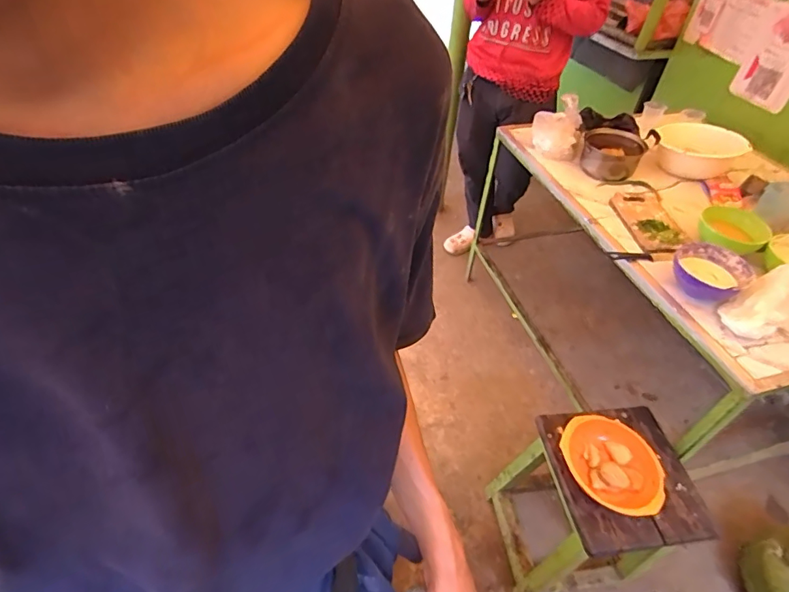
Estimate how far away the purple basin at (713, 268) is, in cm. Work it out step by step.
Edges: (673, 272), (754, 272)
Real size ≈ 17.9 cm
Size in the image = 754 - 673 = 81 px
Focal length ≈ 460 px
Distance from the camera = focal length * real size / size in the image = 460 * 17.9 / 81 = 101.7 cm
